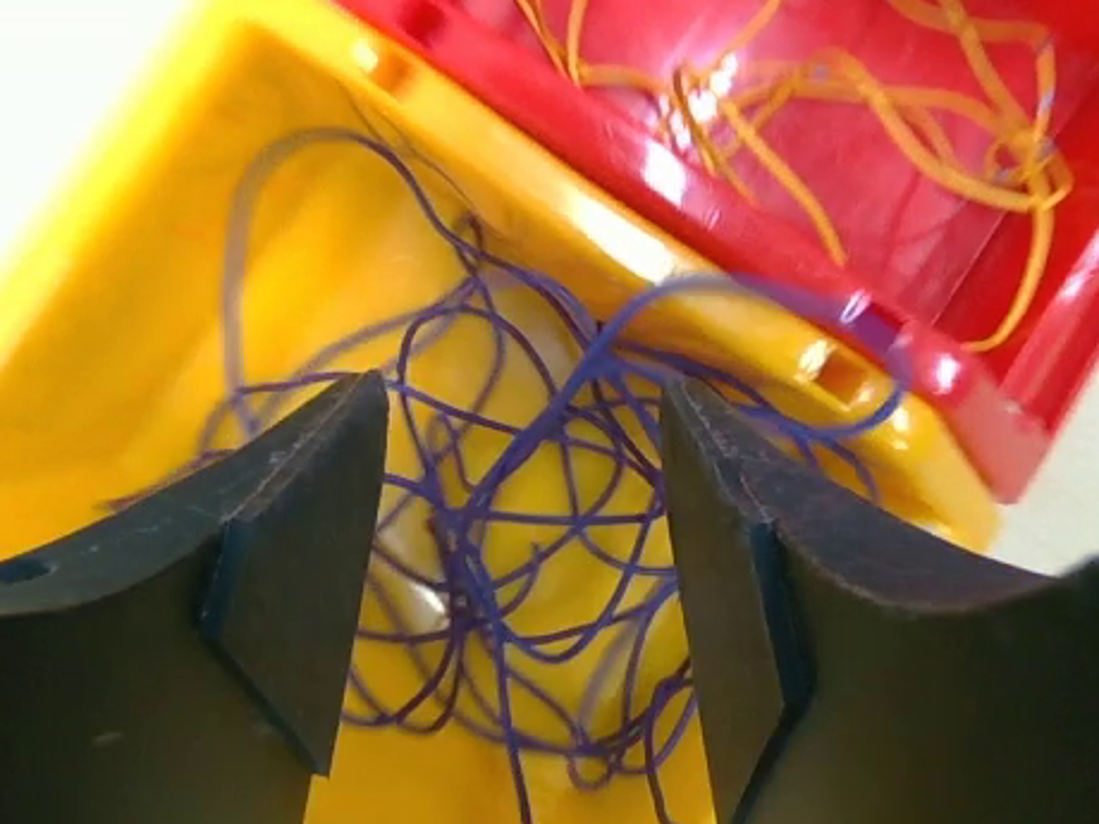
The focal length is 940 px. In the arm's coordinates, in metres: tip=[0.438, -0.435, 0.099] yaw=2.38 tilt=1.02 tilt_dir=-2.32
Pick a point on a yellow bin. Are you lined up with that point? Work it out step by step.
Yellow bin: at (75, 390)
Spot straight below the gripper: (537, 399)
Gap right in the image: about -0.086 m
Gap up in the image: about 0.001 m
Image right, in the arm's axes = (cos(yaw), sin(yaw)) = (cos(2.38), sin(2.38)) = (-0.724, 0.690)
Image up, in the arm's axes = (-sin(yaw), cos(yaw)) = (-0.690, -0.724)
Move = gap right * image right + gap up * image up = -0.086 * (-0.724, 0.690) + 0.001 * (-0.690, -0.724) = (0.062, -0.060) m
New position = tip + move = (0.438, -0.435) + (0.062, -0.060) = (0.500, -0.495) m
Distance to move = sqrt(0.062^2 + (-0.060)^2) = 0.086 m
Lined up (within 0.02 m)? 0.086 >= 0.02, so no
